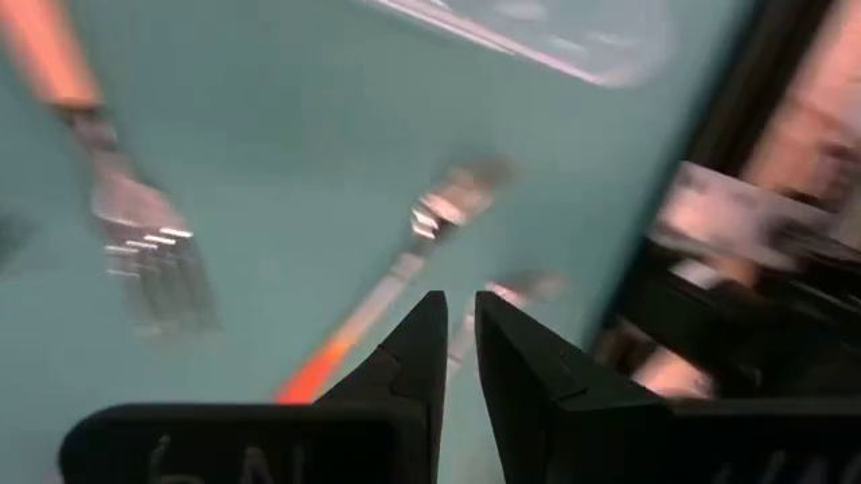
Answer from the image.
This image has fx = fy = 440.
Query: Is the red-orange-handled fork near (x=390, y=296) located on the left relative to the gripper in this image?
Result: Yes
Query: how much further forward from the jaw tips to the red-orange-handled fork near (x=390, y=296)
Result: 0.112 meters
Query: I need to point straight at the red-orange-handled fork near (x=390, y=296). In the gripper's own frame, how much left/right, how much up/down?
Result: 0.031 meters to the left, then 0.055 meters down
